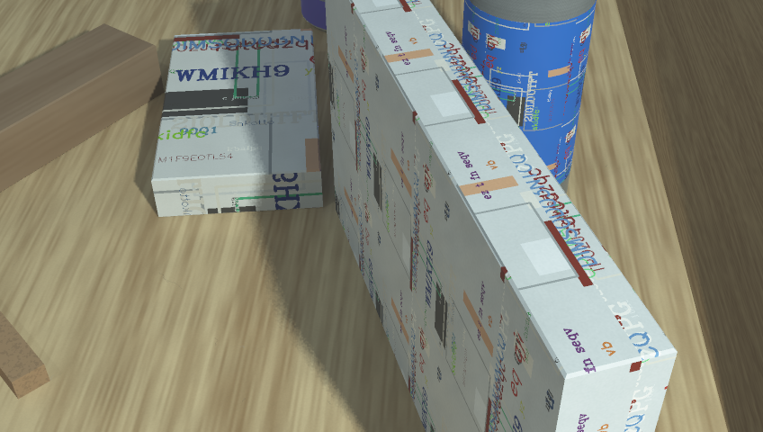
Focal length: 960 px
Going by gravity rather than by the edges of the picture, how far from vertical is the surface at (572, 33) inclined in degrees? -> about 0 degrees
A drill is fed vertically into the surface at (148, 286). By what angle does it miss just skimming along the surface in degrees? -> about 90 degrees
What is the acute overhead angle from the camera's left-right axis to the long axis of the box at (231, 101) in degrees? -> about 85 degrees
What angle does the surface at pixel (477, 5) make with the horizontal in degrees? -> about 89 degrees
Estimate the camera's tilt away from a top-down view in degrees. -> about 50 degrees
